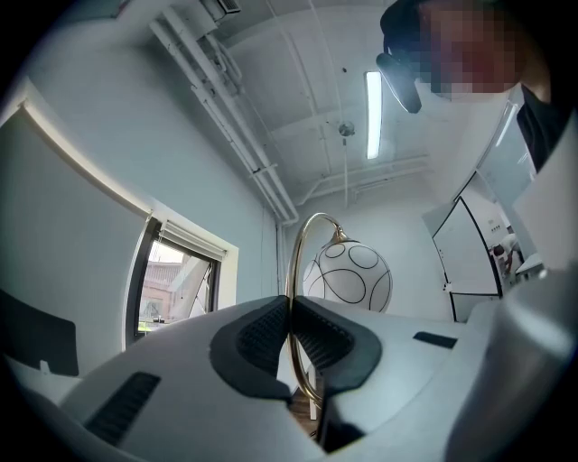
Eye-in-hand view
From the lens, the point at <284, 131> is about 1.81 m away.
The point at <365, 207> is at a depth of 2.52 m.
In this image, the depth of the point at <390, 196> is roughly 2.44 m.
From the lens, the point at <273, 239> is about 2.35 m away.
